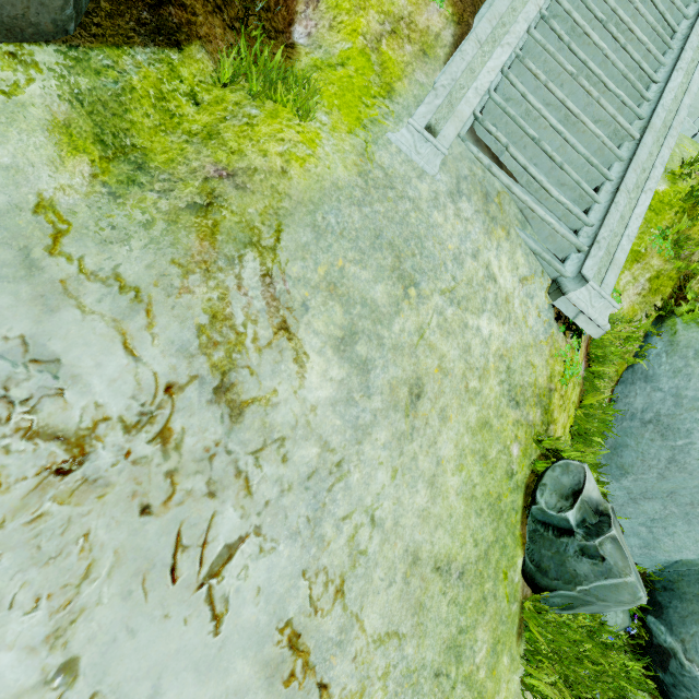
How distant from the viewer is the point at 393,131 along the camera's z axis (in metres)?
3.41

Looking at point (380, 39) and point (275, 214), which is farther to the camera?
point (380, 39)

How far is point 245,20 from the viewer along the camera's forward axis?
9.70 ft

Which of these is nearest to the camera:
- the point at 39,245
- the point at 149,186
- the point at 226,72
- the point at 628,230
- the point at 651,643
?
the point at 39,245

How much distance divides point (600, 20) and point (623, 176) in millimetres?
2342

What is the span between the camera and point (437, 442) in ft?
9.78

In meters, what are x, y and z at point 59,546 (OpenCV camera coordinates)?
(-1.50, 1.02, 1.80)

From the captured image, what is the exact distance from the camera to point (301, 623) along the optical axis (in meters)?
2.21

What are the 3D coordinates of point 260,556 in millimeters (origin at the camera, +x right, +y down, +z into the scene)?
(-546, 1269, 2143)

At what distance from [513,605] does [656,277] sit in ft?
17.2

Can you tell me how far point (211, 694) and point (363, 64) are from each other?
5.04 metres

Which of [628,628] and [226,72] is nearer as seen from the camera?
[226,72]

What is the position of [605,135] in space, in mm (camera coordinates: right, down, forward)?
(3492, -2911, 4766)

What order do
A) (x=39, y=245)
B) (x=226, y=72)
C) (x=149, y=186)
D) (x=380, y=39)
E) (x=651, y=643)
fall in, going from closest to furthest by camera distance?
(x=39, y=245) < (x=149, y=186) < (x=226, y=72) < (x=380, y=39) < (x=651, y=643)

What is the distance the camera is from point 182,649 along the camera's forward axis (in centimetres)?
189

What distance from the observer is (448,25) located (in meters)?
3.96

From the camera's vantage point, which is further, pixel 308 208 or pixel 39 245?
pixel 308 208

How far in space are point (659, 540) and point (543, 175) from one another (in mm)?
5499

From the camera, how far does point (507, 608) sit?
3.33m

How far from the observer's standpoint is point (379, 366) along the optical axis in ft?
9.02

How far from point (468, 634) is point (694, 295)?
18.9ft

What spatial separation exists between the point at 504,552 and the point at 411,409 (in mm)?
1841

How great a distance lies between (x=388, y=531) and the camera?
2.62 m
